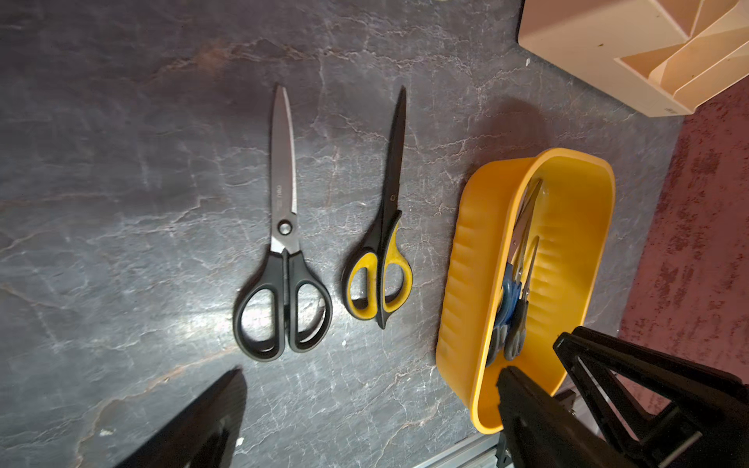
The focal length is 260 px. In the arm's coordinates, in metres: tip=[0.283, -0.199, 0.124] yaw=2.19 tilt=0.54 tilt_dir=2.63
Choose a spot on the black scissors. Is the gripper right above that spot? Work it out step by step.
Black scissors: at (284, 275)
Where the gripper would land: (300, 276)
Gap right in the picture ≈ -0.009 m
Gap up in the picture ≈ 0.001 m
Picture right, in the arm's axes = (cos(yaw), sin(yaw)) = (cos(2.19), sin(2.19)) = (-0.580, 0.814)
Picture up, in the arm's axes = (-sin(yaw), cos(yaw)) = (-0.814, -0.580)
Move = gap right × picture right + gap up × picture up = -0.009 × (-0.580, 0.814) + 0.001 × (-0.814, -0.580) = (0.004, -0.008) m
New position = tip + move = (0.283, -0.199) + (0.004, -0.008) = (0.287, -0.207) m
Length of the move = √(0.004² + (-0.008)²) = 0.009 m
Lined up (within 0.02 m)? 0.009 < 0.02, so yes
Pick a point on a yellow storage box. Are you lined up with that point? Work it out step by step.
Yellow storage box: at (573, 211)
Where the gripper would land: (300, 276)
Gap right in the picture ≈ 0.297 m
Gap up in the picture ≈ 0.022 m
Picture right, in the arm's axes = (cos(yaw), sin(yaw)) = (cos(2.19), sin(2.19)) = (-0.580, 0.814)
Picture up, in the arm's axes = (-sin(yaw), cos(yaw)) = (-0.814, -0.580)
Move = gap right × picture right + gap up × picture up = 0.297 × (-0.580, 0.814) + 0.022 × (-0.814, -0.580) = (-0.190, 0.229) m
New position = tip + move = (0.283, -0.199) + (-0.190, 0.229) = (0.093, 0.030) m
Length of the move = √((-0.190)² + 0.229²) = 0.298 m
Lined up (within 0.02 m)? 0.298 ≥ 0.02, so no
